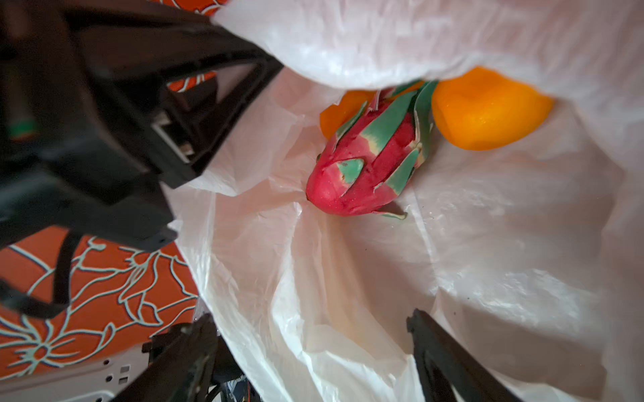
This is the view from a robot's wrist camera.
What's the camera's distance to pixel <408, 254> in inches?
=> 8.7 in
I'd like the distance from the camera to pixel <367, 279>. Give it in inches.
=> 9.7 in
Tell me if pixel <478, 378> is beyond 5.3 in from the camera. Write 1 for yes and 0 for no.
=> 0
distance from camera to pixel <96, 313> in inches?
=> 19.8 in
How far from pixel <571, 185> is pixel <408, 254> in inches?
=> 4.8 in
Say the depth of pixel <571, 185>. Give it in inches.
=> 5.9 in
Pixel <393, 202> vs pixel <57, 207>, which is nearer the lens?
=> pixel <57, 207>
